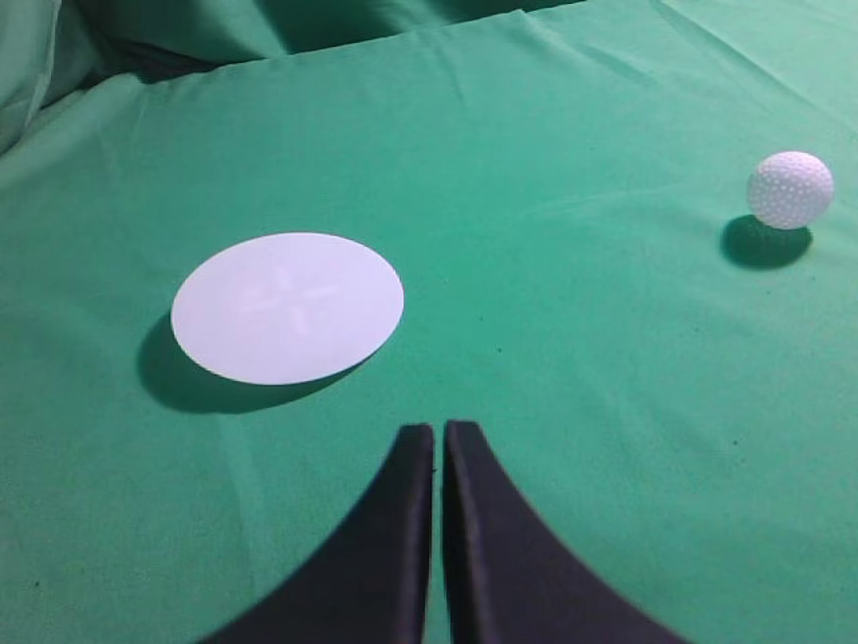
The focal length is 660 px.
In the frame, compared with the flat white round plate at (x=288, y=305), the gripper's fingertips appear lower.
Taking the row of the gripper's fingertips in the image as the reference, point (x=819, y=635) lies below it.
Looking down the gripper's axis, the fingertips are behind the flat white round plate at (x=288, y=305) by 22.1cm.
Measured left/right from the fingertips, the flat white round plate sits 7.7cm left.
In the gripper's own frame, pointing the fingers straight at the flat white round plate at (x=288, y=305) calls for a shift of 7.7cm left and 5.4cm down.
